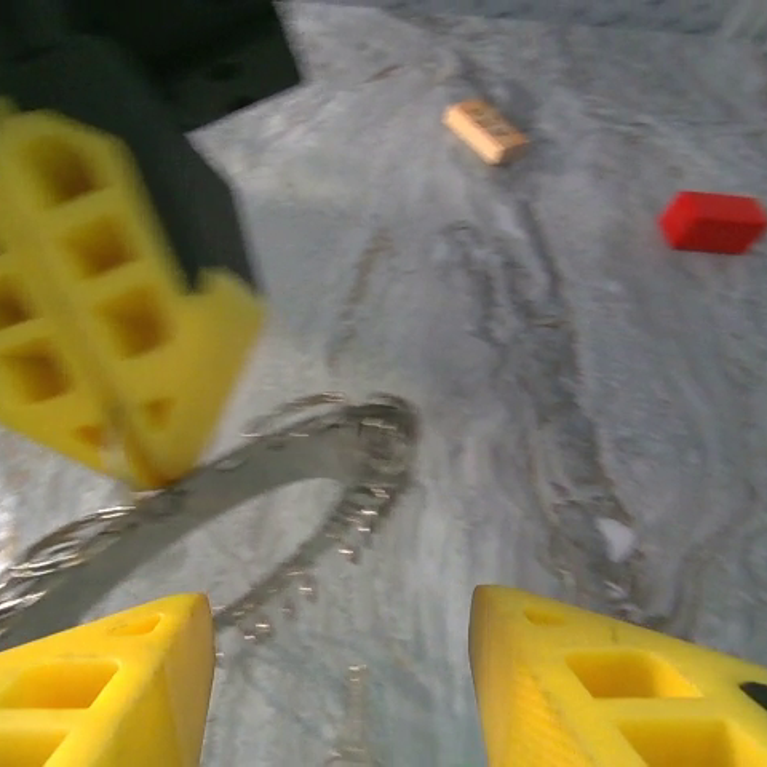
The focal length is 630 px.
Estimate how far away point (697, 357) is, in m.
0.382
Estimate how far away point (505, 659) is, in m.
0.076
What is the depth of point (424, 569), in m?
0.279
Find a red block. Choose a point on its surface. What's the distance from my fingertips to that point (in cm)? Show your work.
Where the fingertips would meet: at (343, 620), depth ~ 9.3 cm
Red block: at (705, 222), depth ~ 42.2 cm
Ahead = object depth - fingertip depth = 42.2 - 9.3 = 32.9 cm
Right of the fingertips ~ 25.1 cm
Down from the fingertips ~ -14.5 cm
Total distance = sqrt(ahead**2 + right**2 + down**2) = sqrt(32.9**2 + 25.1**2 + (-14.5)**2) = 43.8 cm
